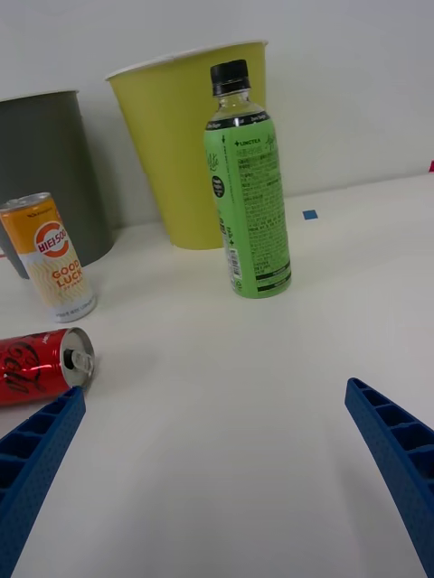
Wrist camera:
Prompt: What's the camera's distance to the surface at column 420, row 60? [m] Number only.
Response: 0.520

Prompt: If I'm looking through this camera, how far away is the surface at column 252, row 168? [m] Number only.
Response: 0.292

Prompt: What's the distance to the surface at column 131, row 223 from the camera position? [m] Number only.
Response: 0.673

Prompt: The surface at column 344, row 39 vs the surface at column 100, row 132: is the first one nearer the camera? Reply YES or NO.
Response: YES

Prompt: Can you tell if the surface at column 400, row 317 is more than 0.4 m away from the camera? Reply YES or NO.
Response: NO

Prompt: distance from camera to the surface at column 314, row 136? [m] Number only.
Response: 0.580

